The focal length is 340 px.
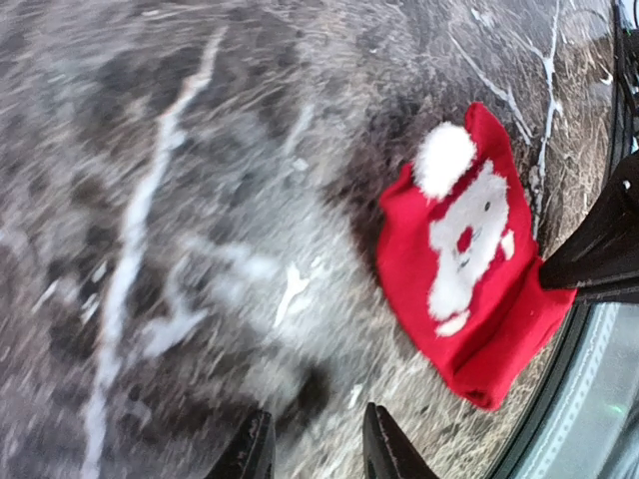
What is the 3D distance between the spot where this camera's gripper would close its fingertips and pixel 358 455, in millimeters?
43

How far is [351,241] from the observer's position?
0.106 m

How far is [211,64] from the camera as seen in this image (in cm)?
8.4

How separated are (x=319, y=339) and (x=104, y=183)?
7.6cm

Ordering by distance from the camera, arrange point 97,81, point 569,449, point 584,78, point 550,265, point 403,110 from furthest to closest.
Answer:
point 569,449 > point 584,78 > point 550,265 > point 403,110 > point 97,81

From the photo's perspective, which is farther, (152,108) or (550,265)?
(550,265)

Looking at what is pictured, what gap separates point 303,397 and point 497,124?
126 mm

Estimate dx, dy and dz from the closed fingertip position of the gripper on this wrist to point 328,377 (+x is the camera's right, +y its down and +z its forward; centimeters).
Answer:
(0.4, -0.7, 1.6)

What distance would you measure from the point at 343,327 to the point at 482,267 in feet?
0.199

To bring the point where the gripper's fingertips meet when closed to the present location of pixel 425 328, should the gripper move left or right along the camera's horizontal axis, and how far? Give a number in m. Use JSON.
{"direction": "right", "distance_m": 0.038}

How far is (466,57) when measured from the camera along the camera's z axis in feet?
0.412

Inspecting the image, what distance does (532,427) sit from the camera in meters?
0.180

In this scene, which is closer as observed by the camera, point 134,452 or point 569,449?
point 134,452

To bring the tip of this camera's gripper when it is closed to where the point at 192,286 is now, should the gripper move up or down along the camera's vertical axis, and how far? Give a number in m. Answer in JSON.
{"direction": "up", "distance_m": 0.040}

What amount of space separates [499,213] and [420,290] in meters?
0.052

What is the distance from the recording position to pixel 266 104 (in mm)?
92

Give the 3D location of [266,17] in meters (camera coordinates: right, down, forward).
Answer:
(-0.014, -0.068, 0.089)

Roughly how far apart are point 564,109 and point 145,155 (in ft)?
0.771

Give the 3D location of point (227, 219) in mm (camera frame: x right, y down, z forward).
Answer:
(-22, -6, 89)

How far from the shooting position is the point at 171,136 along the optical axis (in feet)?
0.267

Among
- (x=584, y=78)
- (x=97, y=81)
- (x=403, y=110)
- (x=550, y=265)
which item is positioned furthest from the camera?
(x=584, y=78)

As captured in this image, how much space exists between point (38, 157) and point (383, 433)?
0.110 m

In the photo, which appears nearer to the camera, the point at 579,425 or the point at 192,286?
the point at 192,286

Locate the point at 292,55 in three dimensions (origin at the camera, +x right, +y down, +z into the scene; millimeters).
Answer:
(-6, -56, 93)

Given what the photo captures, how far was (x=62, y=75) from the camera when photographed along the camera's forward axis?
0.067 metres

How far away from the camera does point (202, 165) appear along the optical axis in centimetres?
8.6

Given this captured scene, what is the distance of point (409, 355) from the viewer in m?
0.120
